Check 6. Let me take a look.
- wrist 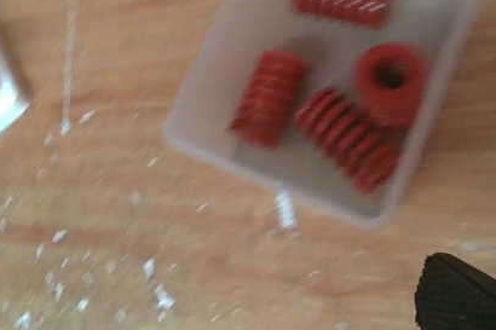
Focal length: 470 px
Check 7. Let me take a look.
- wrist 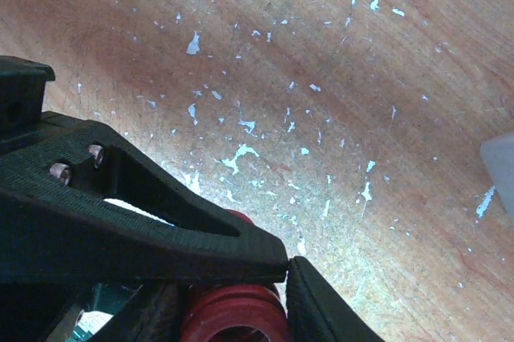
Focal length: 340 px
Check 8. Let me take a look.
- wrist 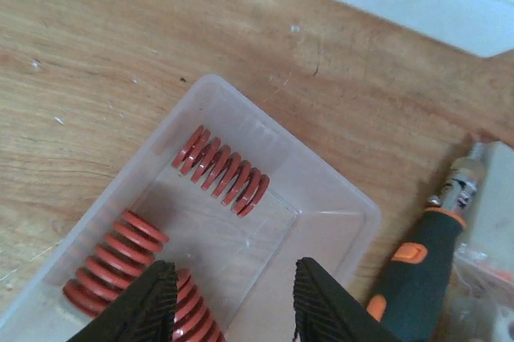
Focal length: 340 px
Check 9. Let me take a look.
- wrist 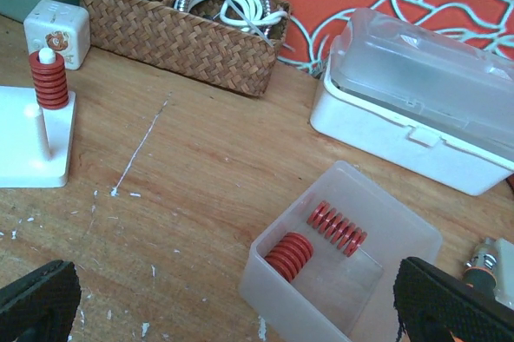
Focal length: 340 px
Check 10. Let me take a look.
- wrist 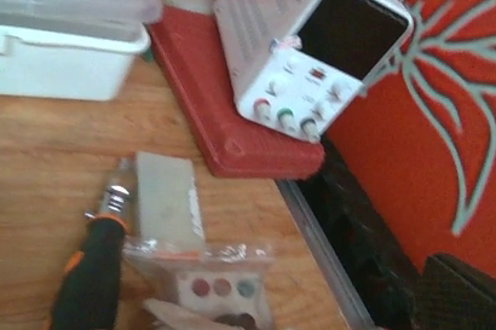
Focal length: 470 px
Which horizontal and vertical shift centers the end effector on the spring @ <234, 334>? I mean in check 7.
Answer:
left by 0.000 m and down by 0.012 m
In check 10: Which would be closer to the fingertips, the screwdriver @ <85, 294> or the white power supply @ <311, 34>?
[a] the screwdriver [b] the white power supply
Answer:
a
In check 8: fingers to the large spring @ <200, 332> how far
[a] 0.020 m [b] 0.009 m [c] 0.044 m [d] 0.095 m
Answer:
d
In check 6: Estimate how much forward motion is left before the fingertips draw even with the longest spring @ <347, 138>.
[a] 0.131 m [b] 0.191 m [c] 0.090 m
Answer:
a
